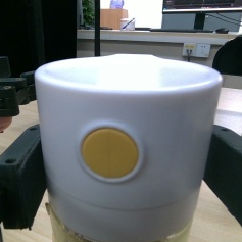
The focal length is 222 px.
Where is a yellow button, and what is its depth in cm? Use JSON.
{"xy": [109, 152], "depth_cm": 5.9}
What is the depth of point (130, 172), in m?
0.06
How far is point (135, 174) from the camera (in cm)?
6.1
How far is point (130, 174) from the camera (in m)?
0.06
